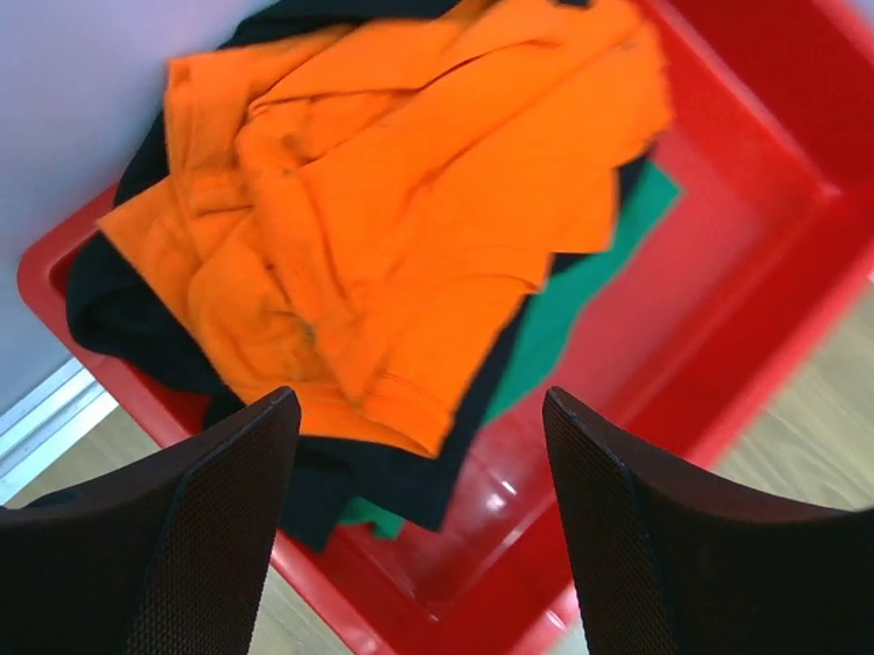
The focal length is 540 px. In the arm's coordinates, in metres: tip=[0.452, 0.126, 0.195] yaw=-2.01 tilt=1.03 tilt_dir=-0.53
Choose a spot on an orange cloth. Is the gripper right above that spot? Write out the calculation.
Orange cloth: pixel (380, 180)
Spot straight below the gripper: (393, 405)
Gap right in the picture ≈ -0.008 m
Gap up in the picture ≈ 0.100 m
Picture right, in the arm's axes = (cos(yaw), sin(yaw)) = (cos(-2.01), sin(-2.01)) = (-0.425, -0.905)
Picture up, in the arm's axes = (-sin(yaw), cos(yaw)) = (0.905, -0.425)
Move = gap right × picture right + gap up × picture up = -0.008 × (-0.425, -0.905) + 0.100 × (0.905, -0.425) = (0.094, -0.035) m
Goal = tip + move = (0.452, 0.126) + (0.094, -0.035) = (0.546, 0.091) m
Distance to move = √(0.094² + (-0.035)²) = 0.100 m
Lined up (within 0.02 m)? 0.100 ≥ 0.02, so no
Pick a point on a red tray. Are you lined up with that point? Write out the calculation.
Red tray: pixel (762, 251)
Spot straight below the gripper: (393, 405)
Gap right in the picture ≈ 0.250 m
Gap up in the picture ≈ 0.102 m
Picture right, in the arm's axes = (cos(yaw), sin(yaw)) = (cos(-2.01), sin(-2.01)) = (-0.425, -0.905)
Picture up, in the arm's axes = (-sin(yaw), cos(yaw)) = (0.905, -0.425)
Move = gap right × picture right + gap up × picture up = 0.250 × (-0.425, -0.905) + 0.102 × (0.905, -0.425) = (-0.014, -0.270) m
Goal = tip + move = (0.452, 0.126) + (-0.014, -0.270) = (0.438, -0.144) m
Distance to move = √((-0.014)² + (-0.270)²) = 0.270 m
Lined up (within 0.02 m)? 0.270 ≥ 0.02, so no
